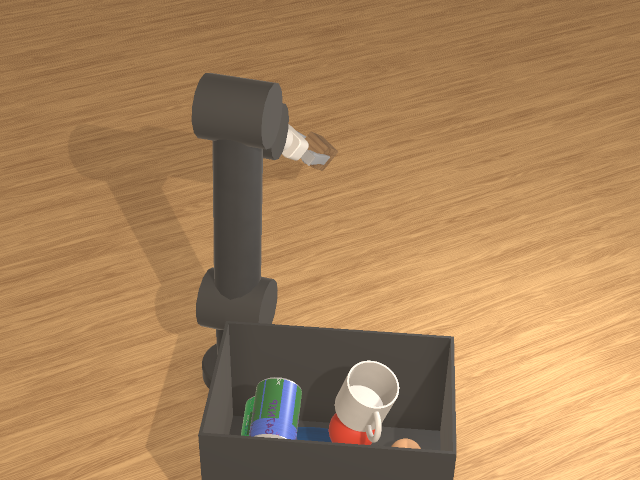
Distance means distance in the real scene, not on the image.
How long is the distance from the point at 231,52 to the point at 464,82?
26.67 inches

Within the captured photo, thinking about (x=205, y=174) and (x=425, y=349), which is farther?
(x=205, y=174)

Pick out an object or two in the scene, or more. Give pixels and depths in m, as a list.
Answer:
- mug [371, 392]: 1.745 m

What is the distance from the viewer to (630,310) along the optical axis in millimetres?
2162

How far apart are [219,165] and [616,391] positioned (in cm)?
85.5

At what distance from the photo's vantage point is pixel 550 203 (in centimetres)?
247.2

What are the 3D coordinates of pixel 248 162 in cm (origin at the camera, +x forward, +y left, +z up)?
(171.1, 11.5, 12.5)

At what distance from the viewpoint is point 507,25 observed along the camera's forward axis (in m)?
3.255

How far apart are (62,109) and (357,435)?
4.821ft

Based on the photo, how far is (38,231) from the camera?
2.353 m

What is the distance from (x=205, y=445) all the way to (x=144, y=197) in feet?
3.285

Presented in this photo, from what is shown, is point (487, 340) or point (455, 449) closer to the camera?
point (455, 449)

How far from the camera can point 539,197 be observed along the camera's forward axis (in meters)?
2.491

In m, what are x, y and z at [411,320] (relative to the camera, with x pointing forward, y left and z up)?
(2.127, -0.183, -0.161)

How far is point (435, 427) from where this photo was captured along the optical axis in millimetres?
1877

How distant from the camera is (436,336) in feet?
5.761

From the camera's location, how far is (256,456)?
1.587 meters

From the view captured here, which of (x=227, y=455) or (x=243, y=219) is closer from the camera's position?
(x=227, y=455)
